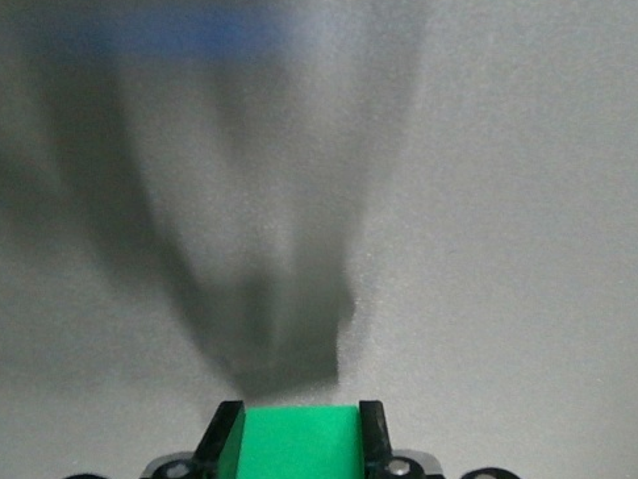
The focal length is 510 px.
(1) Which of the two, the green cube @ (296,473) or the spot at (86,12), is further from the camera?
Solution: The green cube @ (296,473)
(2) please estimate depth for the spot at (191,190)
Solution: 127 mm
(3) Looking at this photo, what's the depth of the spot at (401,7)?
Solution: 110 mm
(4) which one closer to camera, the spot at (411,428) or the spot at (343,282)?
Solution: The spot at (343,282)
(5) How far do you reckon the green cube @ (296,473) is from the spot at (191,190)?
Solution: 78 mm
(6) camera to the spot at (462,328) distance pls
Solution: 169 mm
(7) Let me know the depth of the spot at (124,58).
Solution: 109 mm
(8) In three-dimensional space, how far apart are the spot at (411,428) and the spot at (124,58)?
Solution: 163 mm
